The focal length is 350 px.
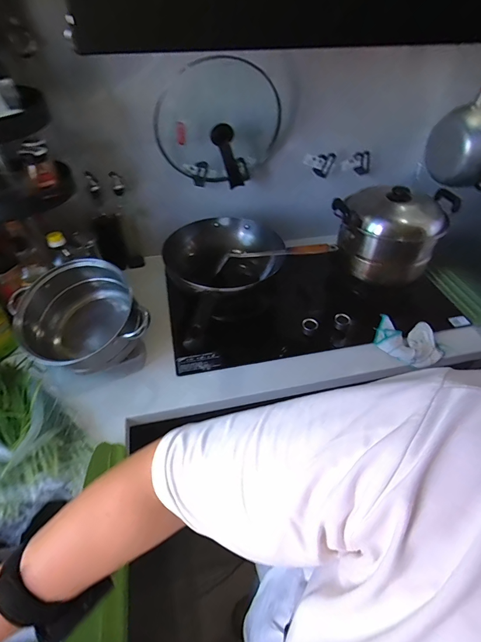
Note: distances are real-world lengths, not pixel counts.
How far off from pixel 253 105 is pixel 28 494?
0.946 meters

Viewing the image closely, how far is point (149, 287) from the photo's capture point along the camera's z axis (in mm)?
1146

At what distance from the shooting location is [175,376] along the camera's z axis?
0.808 m

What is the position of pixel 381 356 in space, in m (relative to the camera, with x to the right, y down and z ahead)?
(0.342, 0.086, 0.845)

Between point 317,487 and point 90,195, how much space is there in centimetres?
97.8

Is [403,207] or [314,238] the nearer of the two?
[403,207]

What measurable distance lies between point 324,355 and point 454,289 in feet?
1.498

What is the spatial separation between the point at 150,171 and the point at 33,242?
0.351 metres

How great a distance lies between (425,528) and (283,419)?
11.0cm

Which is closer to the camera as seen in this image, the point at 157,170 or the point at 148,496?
the point at 148,496

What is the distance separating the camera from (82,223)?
3.249ft

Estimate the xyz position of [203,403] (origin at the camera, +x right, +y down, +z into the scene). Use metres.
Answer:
(-0.082, 0.182, 0.773)

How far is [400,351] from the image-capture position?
84.5cm

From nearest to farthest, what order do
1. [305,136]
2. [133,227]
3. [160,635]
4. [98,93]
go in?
[98,93], [133,227], [305,136], [160,635]

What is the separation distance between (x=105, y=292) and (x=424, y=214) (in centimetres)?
81.0

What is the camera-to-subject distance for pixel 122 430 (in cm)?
74.4

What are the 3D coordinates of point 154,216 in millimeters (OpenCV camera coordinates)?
(-255, -311, 1038)

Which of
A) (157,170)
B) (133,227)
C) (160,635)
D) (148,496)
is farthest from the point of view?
(160,635)

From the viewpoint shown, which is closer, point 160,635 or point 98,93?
point 98,93

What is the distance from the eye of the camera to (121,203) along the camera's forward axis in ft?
3.250

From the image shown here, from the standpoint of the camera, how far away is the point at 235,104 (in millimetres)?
871

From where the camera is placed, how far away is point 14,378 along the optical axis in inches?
31.00

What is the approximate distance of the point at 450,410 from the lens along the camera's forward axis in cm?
17.3
